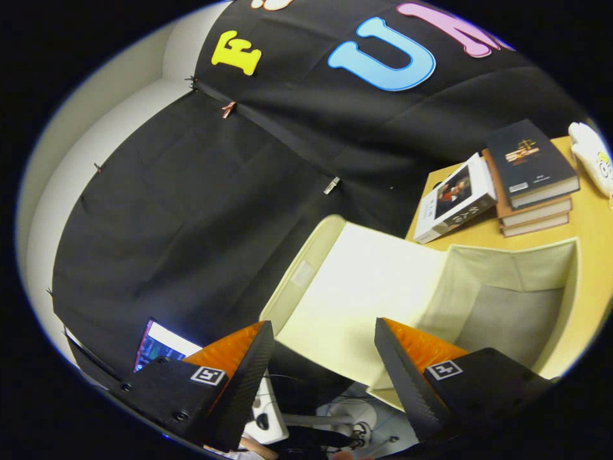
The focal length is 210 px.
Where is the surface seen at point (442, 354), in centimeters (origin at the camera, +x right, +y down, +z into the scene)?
(6.7, 7.2, 6.9)

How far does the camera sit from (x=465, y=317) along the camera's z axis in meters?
0.239

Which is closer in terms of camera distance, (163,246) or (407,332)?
(407,332)

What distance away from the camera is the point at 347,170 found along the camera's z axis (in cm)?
89.1

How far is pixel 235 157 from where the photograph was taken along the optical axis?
2.630ft

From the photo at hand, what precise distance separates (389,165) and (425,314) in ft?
2.403

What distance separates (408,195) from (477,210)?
53.7 cm

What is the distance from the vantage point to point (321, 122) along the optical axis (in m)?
0.739

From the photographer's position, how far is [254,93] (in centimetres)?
72.0

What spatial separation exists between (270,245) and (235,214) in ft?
0.632

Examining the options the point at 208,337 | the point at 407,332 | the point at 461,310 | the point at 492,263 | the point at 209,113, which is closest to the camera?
the point at 407,332

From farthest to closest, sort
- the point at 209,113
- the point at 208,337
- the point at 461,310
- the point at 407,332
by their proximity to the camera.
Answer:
the point at 209,113 > the point at 208,337 > the point at 461,310 > the point at 407,332

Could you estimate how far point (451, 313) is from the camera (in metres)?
0.220

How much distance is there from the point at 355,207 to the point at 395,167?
0.944 ft

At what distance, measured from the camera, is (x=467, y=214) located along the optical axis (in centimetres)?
34.5

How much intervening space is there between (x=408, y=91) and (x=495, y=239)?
551mm

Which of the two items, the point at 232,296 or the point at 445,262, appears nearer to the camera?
the point at 445,262

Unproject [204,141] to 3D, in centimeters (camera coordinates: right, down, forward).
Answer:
(-45.2, -44.3, 76.3)

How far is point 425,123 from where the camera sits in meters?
0.527

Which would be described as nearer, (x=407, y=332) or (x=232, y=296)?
(x=407, y=332)

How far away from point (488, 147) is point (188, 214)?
98.0 cm

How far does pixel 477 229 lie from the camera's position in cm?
36.5

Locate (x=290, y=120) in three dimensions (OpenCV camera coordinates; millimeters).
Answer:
(-78, -543, 792)
